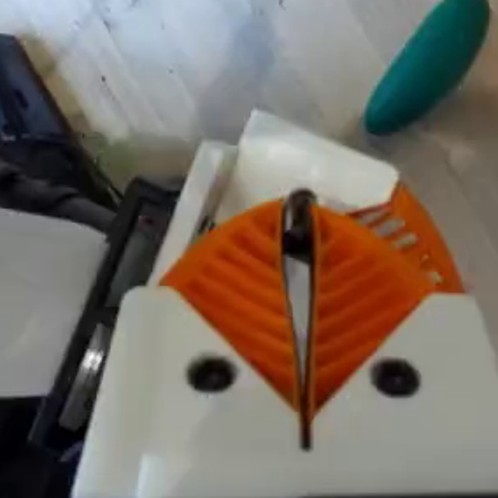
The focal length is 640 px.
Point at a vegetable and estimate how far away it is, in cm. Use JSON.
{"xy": [428, 58], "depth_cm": 32.8}
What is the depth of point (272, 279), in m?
0.142
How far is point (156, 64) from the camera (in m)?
0.404
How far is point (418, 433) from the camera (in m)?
0.103
